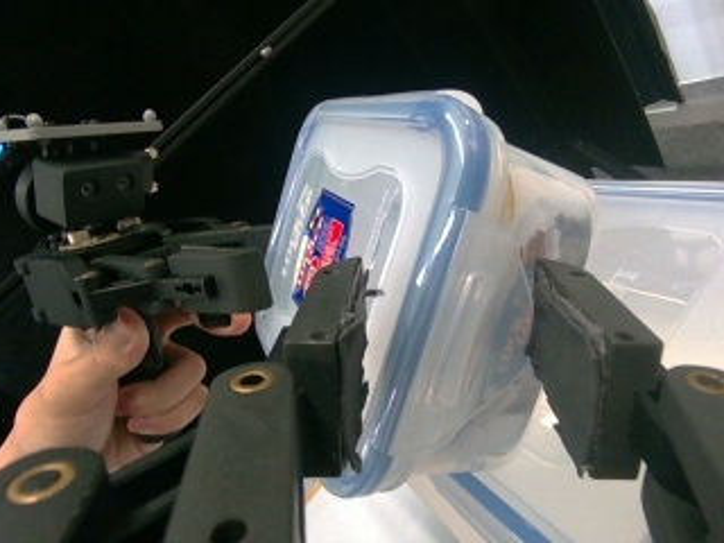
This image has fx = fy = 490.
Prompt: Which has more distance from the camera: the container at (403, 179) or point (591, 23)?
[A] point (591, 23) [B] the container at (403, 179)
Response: A

